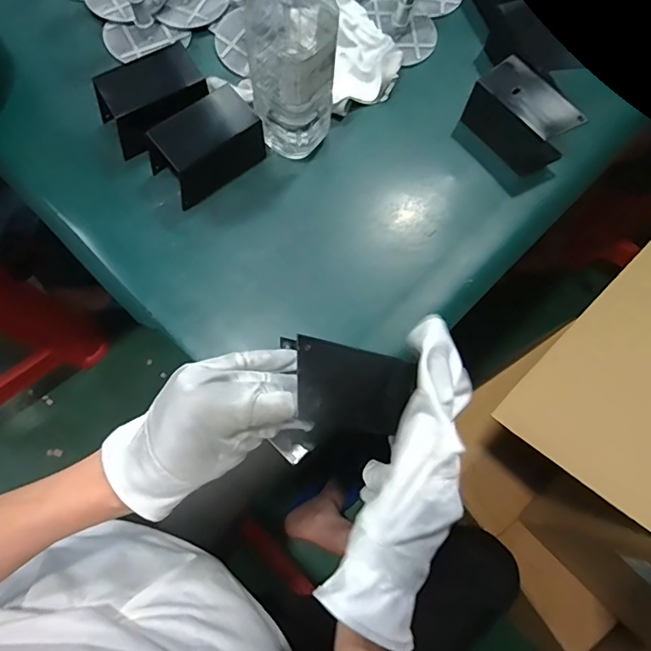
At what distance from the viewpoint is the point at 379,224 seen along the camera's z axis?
49.8cm

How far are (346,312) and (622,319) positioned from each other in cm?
36.6

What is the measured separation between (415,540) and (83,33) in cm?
61.3

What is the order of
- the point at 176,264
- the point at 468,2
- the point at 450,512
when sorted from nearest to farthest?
1. the point at 450,512
2. the point at 176,264
3. the point at 468,2

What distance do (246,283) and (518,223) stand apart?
0.954ft

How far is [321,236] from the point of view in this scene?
491 millimetres

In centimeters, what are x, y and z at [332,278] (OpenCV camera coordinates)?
(0.7, -4.7, 48.7)

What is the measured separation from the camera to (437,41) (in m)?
0.573

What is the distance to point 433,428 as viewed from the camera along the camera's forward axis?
30.2 centimetres

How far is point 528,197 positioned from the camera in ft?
1.691

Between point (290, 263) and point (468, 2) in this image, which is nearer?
point (290, 263)

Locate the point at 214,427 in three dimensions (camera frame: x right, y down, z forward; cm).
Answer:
(-7.3, 6.7, 31.8)

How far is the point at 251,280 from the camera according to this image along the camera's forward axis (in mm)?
484

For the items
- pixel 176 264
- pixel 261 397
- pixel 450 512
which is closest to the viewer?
pixel 450 512

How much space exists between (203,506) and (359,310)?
1.170ft

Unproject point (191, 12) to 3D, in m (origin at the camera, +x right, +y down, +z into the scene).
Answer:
(-0.152, -0.357, 0.552)

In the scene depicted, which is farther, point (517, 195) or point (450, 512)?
point (517, 195)

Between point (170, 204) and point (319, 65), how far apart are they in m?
0.197

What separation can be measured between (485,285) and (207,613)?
395 mm

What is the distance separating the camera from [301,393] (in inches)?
12.95

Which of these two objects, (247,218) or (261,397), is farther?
(247,218)

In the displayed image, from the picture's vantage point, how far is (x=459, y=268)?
1.620 feet

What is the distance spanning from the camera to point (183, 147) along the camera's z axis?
1.466 ft
